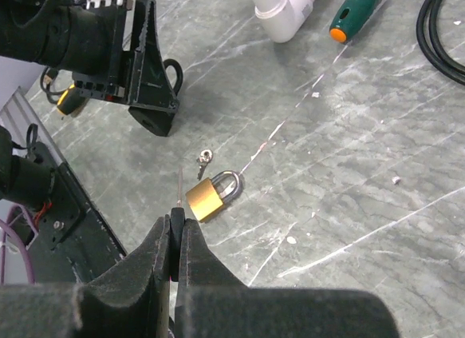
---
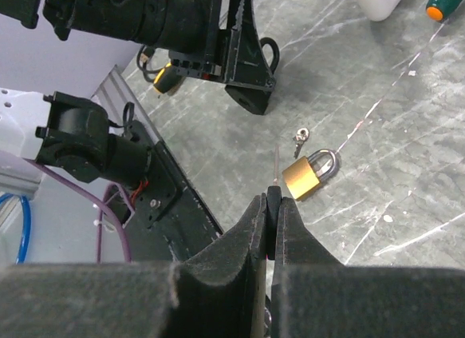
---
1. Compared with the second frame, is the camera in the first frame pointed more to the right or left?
right
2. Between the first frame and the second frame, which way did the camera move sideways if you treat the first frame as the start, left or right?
left
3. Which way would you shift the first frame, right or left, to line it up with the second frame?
right
